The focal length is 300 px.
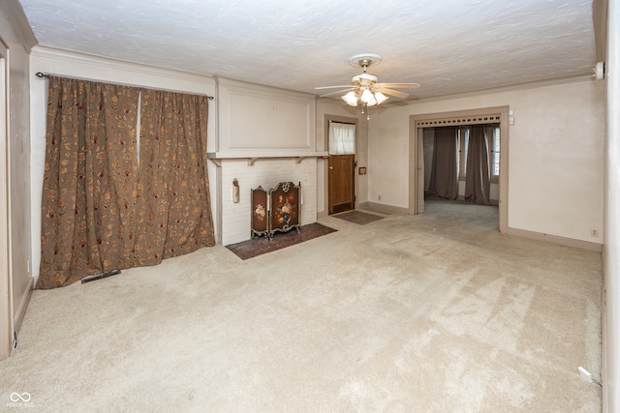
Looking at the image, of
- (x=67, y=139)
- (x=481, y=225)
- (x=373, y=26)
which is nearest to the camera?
(x=373, y=26)

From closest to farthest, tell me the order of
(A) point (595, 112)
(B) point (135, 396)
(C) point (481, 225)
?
(B) point (135, 396), (A) point (595, 112), (C) point (481, 225)

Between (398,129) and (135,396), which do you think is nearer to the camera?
(135,396)

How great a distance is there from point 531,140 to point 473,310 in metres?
3.49

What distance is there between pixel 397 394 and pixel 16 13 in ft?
12.5

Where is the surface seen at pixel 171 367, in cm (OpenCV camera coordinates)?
(-91, 106, 197)

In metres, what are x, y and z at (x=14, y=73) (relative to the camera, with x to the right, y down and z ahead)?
(-2.35, -1.05, 2.38)

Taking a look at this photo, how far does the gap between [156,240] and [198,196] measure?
2.62 feet

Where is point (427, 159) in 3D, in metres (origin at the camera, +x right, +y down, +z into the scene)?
(3.60, -1.45, 9.17)

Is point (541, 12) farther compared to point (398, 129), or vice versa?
point (398, 129)

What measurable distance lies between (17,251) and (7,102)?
129 cm

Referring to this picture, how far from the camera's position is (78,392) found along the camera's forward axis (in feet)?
5.78

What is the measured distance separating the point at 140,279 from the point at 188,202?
1195 mm

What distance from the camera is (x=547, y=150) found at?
4.55 metres

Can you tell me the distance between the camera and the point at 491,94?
5.06 meters

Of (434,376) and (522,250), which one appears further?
(522,250)

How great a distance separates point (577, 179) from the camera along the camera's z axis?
431 centimetres

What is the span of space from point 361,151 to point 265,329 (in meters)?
5.38

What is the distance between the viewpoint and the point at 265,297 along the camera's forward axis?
291 centimetres

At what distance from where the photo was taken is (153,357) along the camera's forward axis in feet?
6.79

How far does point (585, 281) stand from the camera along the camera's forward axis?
317 cm

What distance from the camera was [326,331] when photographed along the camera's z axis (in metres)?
2.35

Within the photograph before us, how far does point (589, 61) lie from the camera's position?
353 cm
